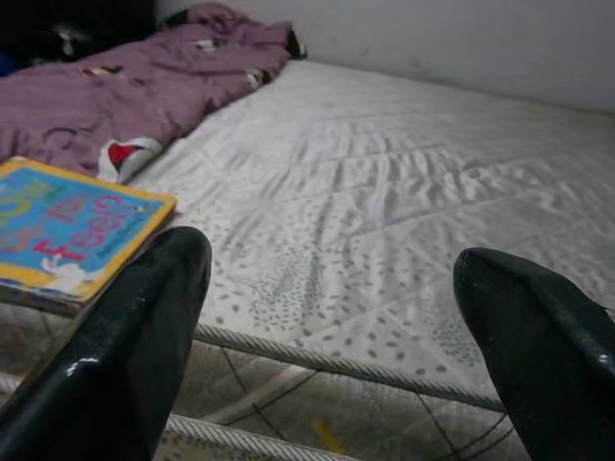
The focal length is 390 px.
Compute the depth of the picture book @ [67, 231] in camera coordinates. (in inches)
Approx. 14.0 in.
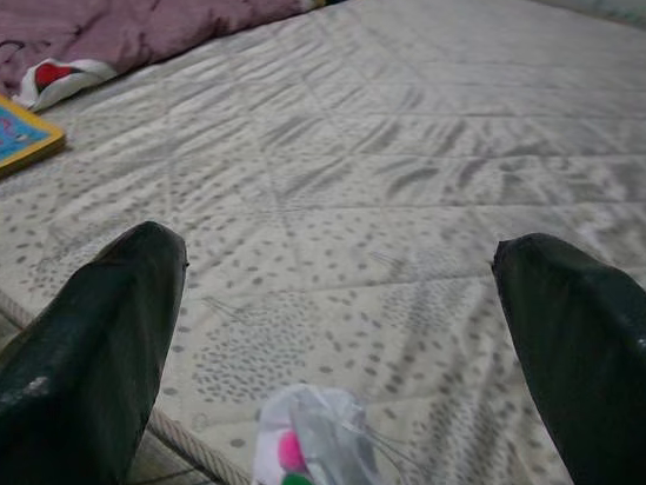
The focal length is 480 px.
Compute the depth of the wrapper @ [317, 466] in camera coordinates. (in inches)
Approx. 10.0 in.
